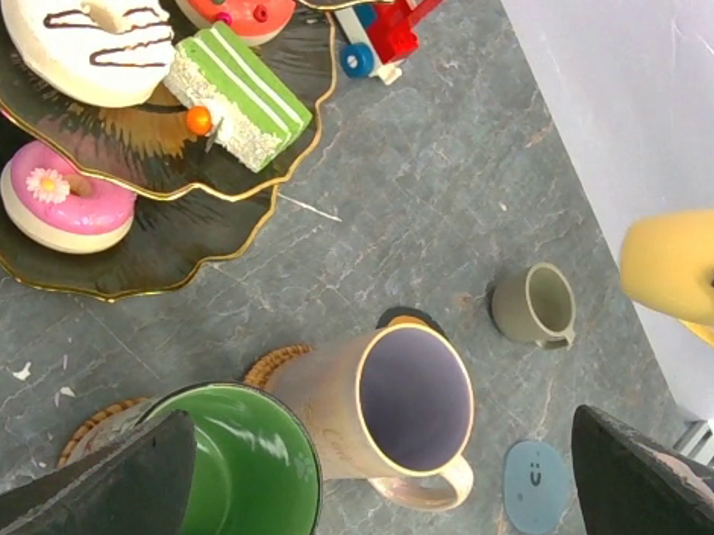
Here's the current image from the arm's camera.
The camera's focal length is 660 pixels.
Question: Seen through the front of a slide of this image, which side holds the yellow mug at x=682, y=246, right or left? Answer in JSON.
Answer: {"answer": "right"}

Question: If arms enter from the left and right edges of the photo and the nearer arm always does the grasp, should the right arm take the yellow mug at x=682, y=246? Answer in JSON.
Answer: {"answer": "yes"}

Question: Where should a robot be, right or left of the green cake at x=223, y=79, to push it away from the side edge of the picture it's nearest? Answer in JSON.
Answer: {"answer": "left"}

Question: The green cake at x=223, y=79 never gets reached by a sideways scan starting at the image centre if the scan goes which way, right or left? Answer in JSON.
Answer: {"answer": "right"}

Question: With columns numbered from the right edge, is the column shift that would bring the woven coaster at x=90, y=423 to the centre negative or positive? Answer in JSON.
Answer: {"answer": "negative"}

